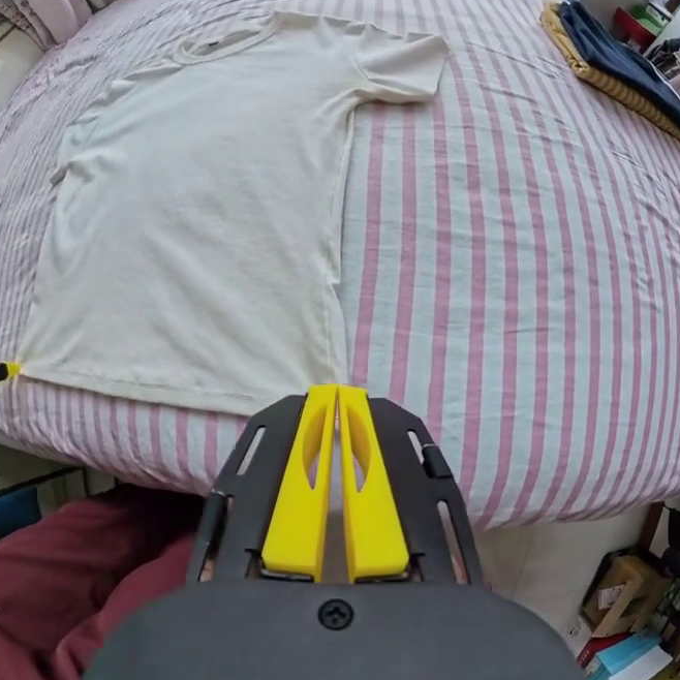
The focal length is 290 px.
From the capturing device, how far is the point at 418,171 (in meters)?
0.284

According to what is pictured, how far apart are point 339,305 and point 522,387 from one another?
0.190 metres

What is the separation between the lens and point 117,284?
0.297 m

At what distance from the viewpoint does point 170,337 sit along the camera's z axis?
0.277 meters

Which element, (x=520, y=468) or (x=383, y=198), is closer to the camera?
(x=520, y=468)

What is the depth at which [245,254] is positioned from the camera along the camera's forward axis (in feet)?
0.924

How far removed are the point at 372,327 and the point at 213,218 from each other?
8.26 inches

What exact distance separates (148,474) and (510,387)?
411 mm

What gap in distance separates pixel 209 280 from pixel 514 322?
1.009 feet

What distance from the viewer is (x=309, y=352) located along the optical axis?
261mm

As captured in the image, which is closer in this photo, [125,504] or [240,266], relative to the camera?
[240,266]

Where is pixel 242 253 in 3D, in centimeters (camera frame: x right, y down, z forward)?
(-9.8, -9.0, 28.2)

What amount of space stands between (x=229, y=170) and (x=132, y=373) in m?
0.255

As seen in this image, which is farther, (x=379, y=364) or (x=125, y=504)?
(x=125, y=504)

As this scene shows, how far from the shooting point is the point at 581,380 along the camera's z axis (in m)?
0.236

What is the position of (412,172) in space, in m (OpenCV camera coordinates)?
(0.077, -0.183, 0.284)

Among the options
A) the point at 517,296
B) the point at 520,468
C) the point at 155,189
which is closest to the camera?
the point at 520,468

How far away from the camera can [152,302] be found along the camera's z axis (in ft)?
0.939

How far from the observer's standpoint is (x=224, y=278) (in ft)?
0.920

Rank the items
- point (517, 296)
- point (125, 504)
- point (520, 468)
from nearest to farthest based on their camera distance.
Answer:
point (520, 468), point (517, 296), point (125, 504)

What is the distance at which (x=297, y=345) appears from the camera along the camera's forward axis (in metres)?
0.264

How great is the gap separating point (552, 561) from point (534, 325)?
113.1 cm

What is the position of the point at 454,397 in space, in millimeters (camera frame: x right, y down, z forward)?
(104, 50, 246)
